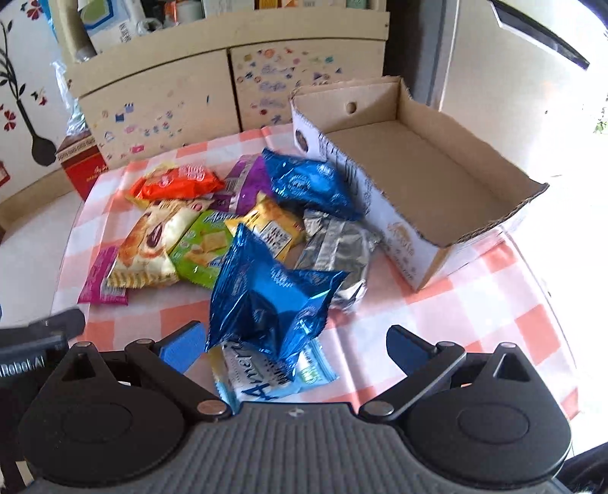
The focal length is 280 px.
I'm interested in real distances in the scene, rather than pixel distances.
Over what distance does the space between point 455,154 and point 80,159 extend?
2.637 ft

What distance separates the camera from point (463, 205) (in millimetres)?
293

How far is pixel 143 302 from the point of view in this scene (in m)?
0.249

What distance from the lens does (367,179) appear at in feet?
0.788

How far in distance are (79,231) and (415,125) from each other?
531mm

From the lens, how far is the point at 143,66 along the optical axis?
312mm

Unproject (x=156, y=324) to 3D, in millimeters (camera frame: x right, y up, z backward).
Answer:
(-129, -60, -237)

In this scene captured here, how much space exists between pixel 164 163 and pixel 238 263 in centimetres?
30.7

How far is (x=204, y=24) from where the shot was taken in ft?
0.951

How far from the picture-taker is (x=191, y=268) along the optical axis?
9.29 inches

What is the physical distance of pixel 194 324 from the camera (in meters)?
0.118

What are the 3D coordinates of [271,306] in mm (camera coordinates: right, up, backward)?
(-15, -29, -173)

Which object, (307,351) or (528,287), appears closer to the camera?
(307,351)

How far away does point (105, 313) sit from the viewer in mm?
242

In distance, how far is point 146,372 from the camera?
0.068 metres

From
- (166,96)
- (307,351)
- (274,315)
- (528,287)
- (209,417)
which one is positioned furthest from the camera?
(166,96)

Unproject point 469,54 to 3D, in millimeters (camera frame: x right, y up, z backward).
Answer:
(279, 329, -299)

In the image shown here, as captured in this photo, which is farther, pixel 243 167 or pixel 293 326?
pixel 243 167

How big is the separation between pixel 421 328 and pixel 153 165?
0.451 m

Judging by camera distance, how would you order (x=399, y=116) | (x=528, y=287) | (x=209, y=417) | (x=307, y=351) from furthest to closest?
(x=399, y=116)
(x=528, y=287)
(x=307, y=351)
(x=209, y=417)

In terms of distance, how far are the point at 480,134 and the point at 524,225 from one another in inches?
10.33

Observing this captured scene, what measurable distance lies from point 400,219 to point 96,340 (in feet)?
1.004

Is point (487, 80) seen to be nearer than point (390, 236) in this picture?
No
